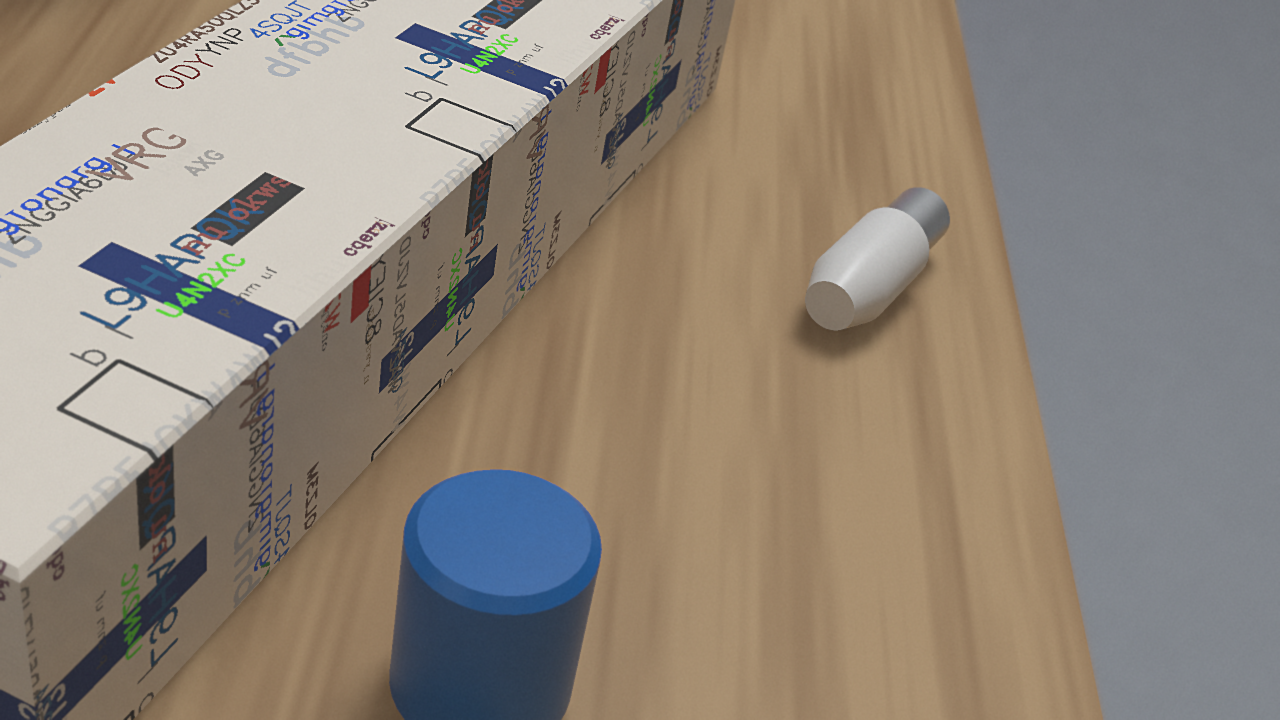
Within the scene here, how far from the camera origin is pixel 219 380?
0.560 ft

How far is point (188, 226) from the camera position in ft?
0.625

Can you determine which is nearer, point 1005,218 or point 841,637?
point 841,637

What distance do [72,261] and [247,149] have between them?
0.104ft

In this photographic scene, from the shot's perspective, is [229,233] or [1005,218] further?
[1005,218]

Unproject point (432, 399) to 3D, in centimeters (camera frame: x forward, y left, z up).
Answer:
(23.1, 3.0, -0.6)

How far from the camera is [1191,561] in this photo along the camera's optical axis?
5.433 ft

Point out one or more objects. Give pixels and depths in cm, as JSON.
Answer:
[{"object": "cylinder", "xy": [492, 599], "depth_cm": 16.8}]

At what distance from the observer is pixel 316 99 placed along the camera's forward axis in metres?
0.217

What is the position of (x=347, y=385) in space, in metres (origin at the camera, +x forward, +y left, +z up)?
(0.200, 0.037, -0.003)

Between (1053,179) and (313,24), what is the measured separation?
209.6 cm

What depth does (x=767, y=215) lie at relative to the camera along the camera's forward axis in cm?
28.3

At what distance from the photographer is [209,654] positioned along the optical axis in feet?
0.622

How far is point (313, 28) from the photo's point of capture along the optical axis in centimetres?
23.2

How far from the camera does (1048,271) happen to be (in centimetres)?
203.8

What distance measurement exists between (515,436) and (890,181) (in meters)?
0.107

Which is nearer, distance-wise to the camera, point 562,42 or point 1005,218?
point 562,42

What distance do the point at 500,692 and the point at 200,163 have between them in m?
0.078
